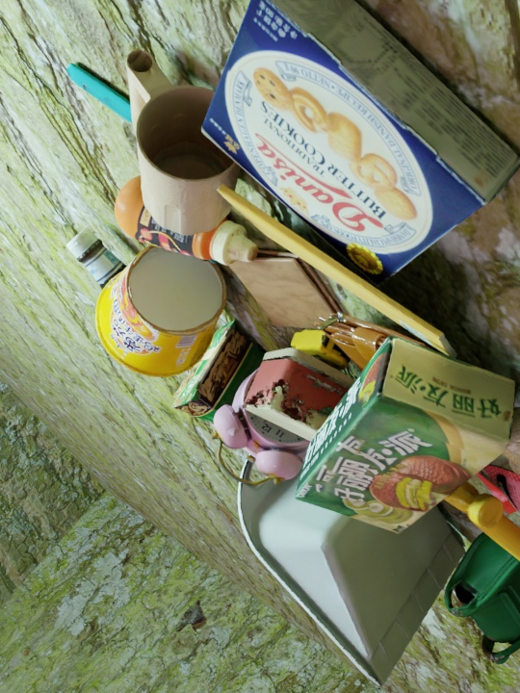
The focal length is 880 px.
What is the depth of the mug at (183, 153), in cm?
72.2
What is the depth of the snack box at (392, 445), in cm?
77.5
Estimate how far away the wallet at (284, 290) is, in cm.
87.0
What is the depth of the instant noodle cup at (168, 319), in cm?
97.4
